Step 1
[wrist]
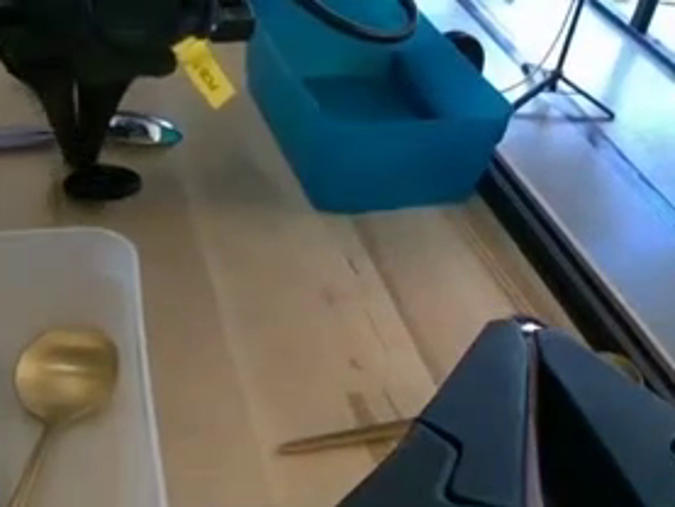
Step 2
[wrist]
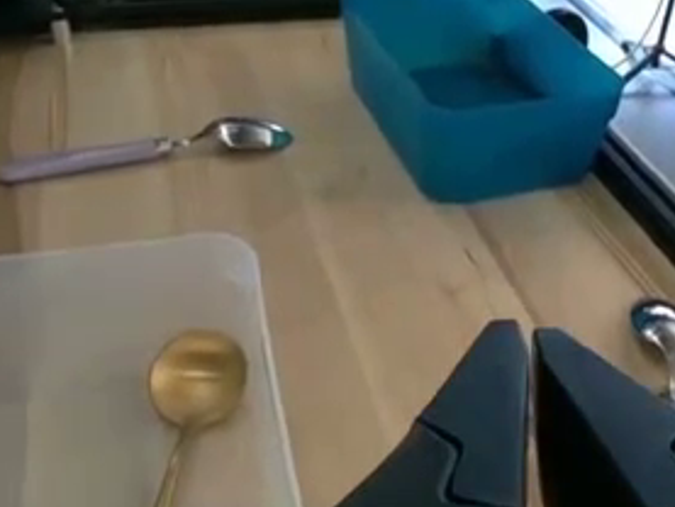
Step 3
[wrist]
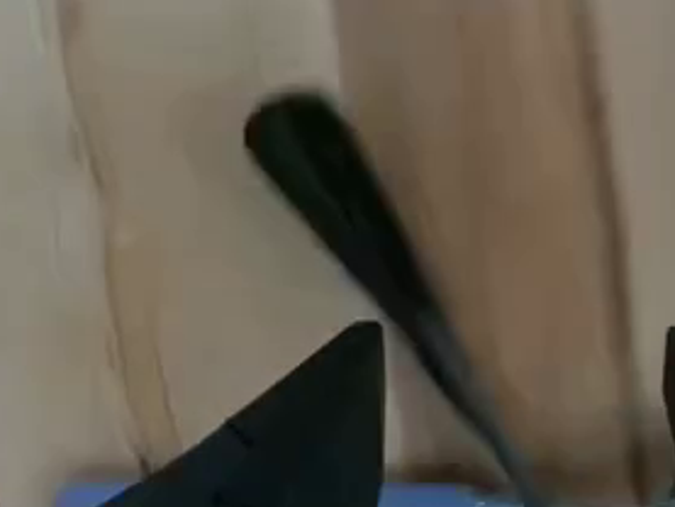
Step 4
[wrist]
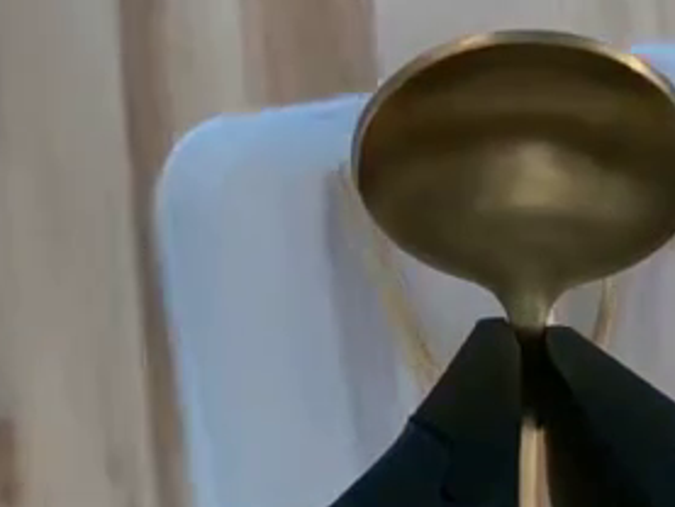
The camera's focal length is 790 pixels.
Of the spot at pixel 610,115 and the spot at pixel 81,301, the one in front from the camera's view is the spot at pixel 610,115.
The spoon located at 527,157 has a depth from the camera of 10 cm.
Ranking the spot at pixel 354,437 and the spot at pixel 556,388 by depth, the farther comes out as the spot at pixel 354,437.
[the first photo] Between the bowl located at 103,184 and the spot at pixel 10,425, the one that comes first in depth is the spot at pixel 10,425.
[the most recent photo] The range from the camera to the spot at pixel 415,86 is 10 cm.
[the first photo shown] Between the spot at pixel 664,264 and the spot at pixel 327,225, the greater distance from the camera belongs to the spot at pixel 664,264.
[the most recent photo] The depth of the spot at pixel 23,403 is 30 cm.
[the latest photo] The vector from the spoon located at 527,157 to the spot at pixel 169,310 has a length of 19 cm.
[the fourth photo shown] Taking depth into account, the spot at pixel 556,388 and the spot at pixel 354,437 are 17 cm apart.
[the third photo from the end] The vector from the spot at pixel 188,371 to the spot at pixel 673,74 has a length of 257 cm.
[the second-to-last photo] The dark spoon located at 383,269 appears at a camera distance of 14 cm.
